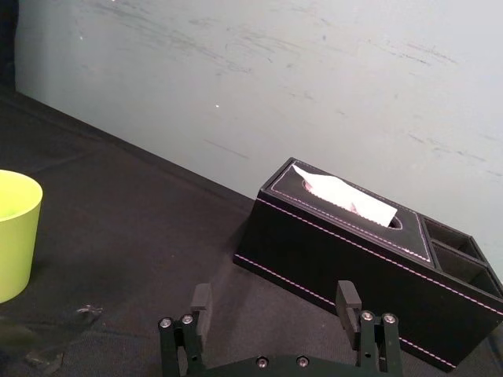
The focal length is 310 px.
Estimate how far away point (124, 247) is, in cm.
30.8
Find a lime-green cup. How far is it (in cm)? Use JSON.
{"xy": [20, 192], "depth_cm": 22.6}
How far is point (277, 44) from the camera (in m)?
0.62
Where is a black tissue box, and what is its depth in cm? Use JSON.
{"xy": [416, 269], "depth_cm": 27.0}
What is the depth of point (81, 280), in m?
0.26
